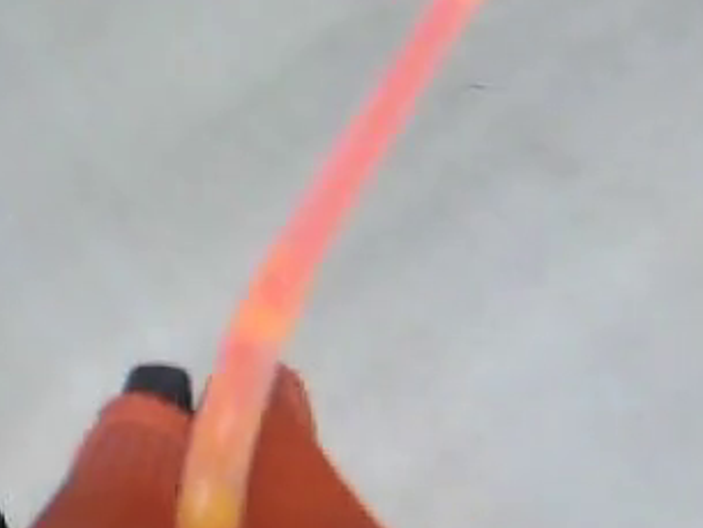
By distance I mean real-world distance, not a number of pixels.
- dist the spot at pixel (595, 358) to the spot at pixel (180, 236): 0.16 meters
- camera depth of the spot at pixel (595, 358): 0.37 meters
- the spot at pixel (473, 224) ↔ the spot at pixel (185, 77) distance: 0.15 meters
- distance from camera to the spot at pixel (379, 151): 0.43 meters
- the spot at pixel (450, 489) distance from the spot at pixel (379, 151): 0.13 meters
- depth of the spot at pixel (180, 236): 0.44 meters
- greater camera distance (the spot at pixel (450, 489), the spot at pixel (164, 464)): The spot at pixel (450, 489)
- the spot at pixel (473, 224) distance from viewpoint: 0.41 meters
